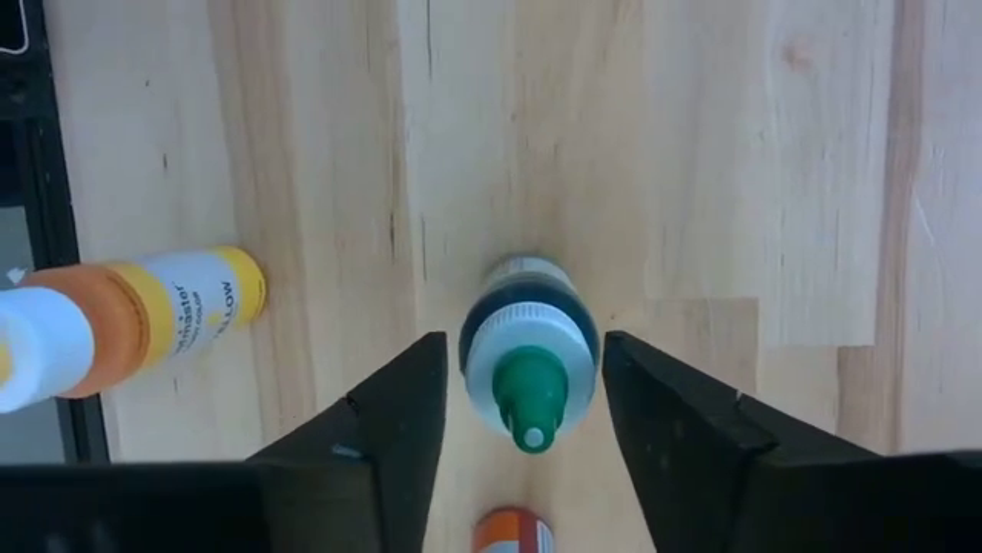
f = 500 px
Operator: With the camera turning rightward, would whatever is at the centre of the current view leave the shot earlier or later than the yellow-labelled orange bottle located at 161,301?
Robot: later
Operator: Which way, right or left, would I slide the gripper in a photo edit to move it away from the workstation located at 711,148?
Robot: left
Operator: If a marble started at the yellow-labelled orange bottle located at 161,301 and rolled straight toward the left edge of the photo, would it cross the photo's centre line?
Robot: no
